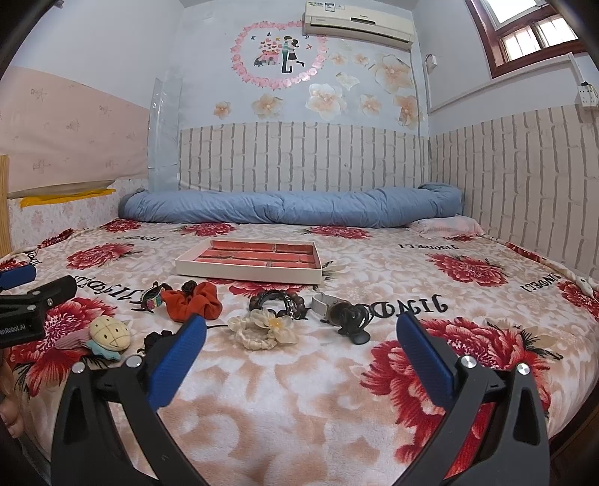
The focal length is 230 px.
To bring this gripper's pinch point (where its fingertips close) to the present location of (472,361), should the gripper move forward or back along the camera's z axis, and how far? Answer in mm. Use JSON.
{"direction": "back", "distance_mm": 71}

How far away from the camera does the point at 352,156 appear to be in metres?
1.455

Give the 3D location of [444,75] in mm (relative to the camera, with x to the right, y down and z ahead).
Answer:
(992, -1169, 1015)

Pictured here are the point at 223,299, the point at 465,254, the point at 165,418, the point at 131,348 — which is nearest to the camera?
the point at 165,418

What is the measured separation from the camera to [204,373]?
0.657 feet

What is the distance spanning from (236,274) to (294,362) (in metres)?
0.276

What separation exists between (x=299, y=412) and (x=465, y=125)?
152.3cm

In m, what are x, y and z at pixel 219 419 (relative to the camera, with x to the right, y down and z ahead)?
(-0.069, 0.149, 0.147)

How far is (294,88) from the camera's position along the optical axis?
1321 mm

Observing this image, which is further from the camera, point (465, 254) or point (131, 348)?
point (465, 254)

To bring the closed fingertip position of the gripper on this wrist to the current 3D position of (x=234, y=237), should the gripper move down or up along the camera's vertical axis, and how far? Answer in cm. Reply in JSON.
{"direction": "up", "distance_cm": 6.6}

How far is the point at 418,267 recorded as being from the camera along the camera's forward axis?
22.01 inches

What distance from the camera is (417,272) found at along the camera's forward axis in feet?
1.731

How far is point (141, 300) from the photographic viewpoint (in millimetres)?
319

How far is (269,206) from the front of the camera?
1.108 meters

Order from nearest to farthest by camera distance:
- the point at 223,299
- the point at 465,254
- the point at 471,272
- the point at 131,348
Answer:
1. the point at 131,348
2. the point at 223,299
3. the point at 471,272
4. the point at 465,254

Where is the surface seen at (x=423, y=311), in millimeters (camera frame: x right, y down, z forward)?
(216, 116, 352)

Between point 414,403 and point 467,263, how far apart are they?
618 millimetres

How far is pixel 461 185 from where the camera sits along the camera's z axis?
1106mm

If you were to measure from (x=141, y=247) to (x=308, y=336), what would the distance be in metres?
0.669

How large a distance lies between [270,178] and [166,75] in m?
1.278

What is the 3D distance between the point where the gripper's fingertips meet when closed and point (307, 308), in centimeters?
26.7

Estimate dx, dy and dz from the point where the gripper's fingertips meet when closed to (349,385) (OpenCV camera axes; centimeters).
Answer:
(5.0, 10.8, 7.4)

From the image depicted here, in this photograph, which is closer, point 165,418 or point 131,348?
point 165,418

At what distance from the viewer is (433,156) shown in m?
1.387

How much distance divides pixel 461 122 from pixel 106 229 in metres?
2.097

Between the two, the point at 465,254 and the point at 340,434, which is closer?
the point at 340,434
